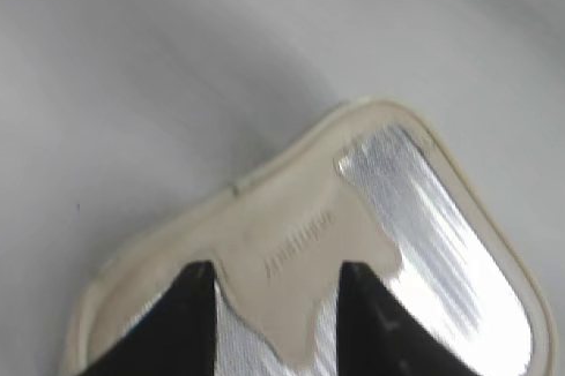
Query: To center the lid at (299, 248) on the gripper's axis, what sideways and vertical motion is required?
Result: It's 1.0 cm right and 3.6 cm down in the gripper's frame.
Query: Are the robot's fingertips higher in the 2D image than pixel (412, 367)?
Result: Yes.
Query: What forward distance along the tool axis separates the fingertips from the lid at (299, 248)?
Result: It's 8.6 cm.
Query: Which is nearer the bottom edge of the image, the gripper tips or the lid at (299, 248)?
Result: The gripper tips are nearer the bottom of the image than the lid at (299, 248).
